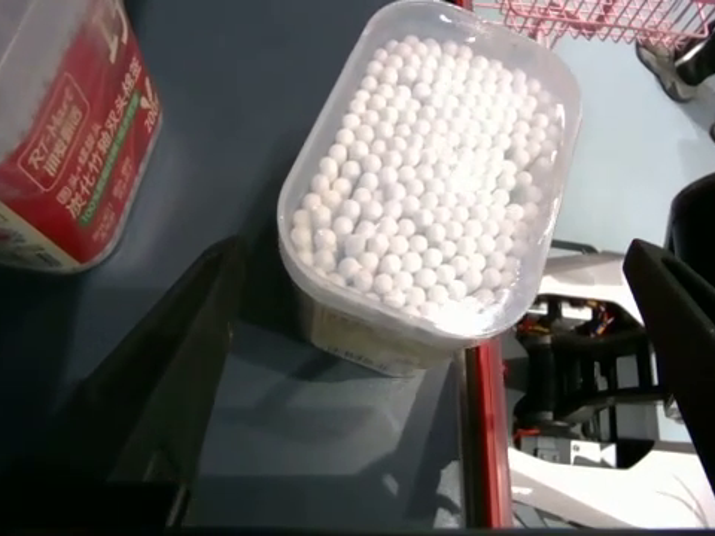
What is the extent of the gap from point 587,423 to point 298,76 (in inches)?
34.55

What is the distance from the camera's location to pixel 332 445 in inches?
7.01

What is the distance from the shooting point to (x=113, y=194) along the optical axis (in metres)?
0.19

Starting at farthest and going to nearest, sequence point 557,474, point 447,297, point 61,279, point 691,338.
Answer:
point 557,474, point 61,279, point 447,297, point 691,338

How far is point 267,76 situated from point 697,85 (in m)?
1.74

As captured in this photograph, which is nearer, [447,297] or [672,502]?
[447,297]

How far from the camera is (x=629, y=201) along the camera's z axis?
1312 mm

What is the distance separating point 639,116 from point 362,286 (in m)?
1.62

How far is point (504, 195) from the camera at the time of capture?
0.438 feet

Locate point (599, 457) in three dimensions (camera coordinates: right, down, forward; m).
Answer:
(0.438, 0.345, 0.848)

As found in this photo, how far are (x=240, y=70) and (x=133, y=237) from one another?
9.2 cm

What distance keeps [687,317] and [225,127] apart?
0.19m

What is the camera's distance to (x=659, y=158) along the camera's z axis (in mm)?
1391

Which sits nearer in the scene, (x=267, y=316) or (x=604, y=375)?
(x=267, y=316)

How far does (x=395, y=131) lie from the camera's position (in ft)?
0.45

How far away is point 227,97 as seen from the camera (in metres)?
0.23

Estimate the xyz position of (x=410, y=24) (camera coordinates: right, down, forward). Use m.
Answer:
(0.016, -0.072, 0.145)

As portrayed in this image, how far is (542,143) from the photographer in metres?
0.14

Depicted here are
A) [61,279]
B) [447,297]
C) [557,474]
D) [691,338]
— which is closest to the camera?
[691,338]

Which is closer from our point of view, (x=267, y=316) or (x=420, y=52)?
(x=420, y=52)

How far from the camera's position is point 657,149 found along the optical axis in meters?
1.40

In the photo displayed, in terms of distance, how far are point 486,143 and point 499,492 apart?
0.410 feet

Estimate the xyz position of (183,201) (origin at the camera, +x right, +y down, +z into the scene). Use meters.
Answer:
(-0.071, -0.027, 0.210)
